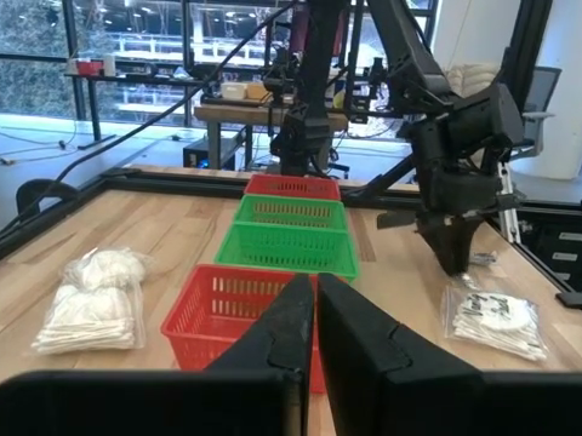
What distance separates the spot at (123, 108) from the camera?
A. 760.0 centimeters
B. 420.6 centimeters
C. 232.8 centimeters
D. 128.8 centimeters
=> B.
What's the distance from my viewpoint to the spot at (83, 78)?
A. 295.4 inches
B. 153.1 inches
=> B.
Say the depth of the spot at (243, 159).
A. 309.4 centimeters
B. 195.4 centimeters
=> A.
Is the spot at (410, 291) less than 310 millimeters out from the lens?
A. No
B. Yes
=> A.
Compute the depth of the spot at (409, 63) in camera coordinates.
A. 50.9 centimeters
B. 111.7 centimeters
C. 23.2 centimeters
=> A.
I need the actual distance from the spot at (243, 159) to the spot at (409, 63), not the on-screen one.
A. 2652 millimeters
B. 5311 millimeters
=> A.
